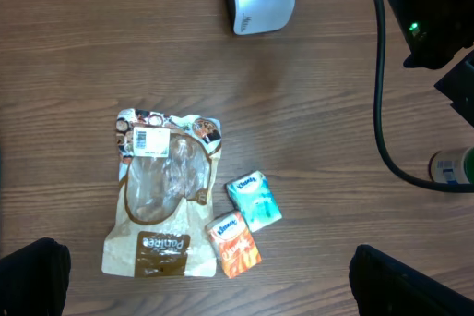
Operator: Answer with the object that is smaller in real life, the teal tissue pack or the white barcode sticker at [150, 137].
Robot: the white barcode sticker
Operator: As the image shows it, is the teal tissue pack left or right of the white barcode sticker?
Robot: right
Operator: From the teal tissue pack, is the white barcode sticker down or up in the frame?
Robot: up
